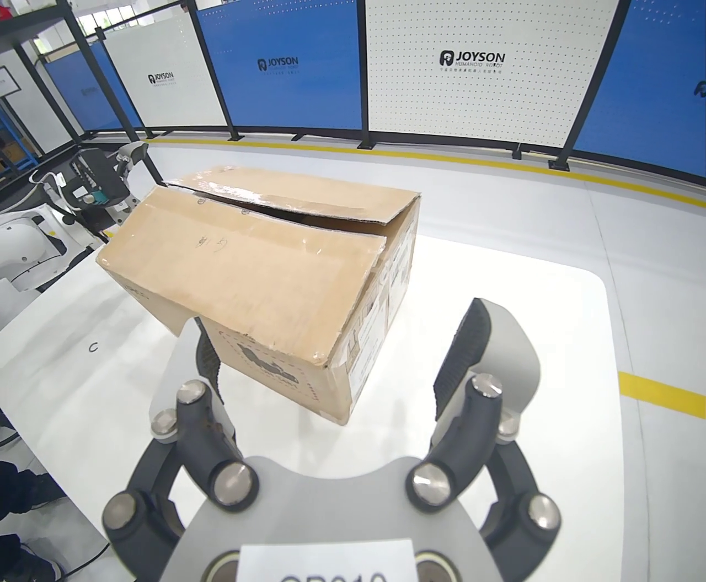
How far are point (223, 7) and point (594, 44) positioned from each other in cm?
254.6

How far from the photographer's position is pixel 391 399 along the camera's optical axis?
325mm

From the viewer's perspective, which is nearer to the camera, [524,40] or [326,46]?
[524,40]

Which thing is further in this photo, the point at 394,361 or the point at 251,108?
the point at 251,108

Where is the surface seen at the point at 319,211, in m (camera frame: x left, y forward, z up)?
(0.029, 0.254, 0.072)

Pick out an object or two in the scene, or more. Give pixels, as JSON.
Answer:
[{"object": "small C-shaped ring", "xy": [93, 348]}]

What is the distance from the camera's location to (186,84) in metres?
2.416

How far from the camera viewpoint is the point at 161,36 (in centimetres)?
213.6

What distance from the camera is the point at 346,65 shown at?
1.910 metres

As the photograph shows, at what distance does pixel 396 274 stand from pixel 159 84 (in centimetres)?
357.8

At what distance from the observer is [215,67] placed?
2214 millimetres

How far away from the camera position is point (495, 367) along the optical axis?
80mm

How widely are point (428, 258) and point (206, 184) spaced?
35.0 centimetres

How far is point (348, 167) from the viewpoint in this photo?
2066mm

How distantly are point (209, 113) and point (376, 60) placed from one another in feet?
5.859

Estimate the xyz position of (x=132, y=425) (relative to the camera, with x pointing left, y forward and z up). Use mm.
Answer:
(281, 332, -177)

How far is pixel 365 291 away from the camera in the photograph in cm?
22.1

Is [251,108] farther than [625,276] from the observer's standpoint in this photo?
Yes
